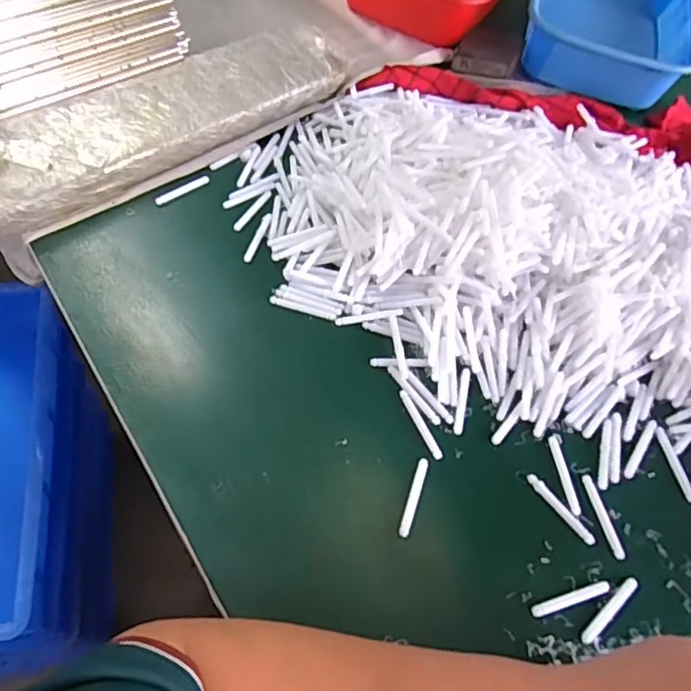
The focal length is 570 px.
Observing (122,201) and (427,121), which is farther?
(427,121)

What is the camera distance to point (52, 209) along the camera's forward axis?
0.469 m

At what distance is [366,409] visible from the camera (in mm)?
454

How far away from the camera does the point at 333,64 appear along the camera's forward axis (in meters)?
0.605

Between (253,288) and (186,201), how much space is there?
0.120m

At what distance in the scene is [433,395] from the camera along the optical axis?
1.533 feet

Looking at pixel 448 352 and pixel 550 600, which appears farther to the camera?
pixel 448 352

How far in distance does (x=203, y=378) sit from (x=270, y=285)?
0.104m

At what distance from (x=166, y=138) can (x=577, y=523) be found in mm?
475

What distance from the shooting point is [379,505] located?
41.6 centimetres

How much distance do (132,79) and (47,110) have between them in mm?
91

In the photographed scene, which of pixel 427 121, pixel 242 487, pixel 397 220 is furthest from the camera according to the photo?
pixel 427 121

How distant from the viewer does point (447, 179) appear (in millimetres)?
542

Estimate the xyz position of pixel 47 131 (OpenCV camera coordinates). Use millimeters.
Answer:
(-274, -197, 488)

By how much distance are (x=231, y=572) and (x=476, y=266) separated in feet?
1.047

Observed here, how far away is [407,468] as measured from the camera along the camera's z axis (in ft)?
1.420

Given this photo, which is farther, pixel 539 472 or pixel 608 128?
pixel 608 128

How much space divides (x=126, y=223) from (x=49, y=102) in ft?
0.469

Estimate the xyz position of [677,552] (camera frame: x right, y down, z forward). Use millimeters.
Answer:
(239, 149, 444)

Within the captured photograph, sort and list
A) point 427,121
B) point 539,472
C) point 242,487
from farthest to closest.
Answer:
point 427,121, point 539,472, point 242,487

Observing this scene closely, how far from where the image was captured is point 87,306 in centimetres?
45.4

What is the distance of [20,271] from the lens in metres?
0.531

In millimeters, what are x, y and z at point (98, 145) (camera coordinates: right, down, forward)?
(-227, -183, 491)
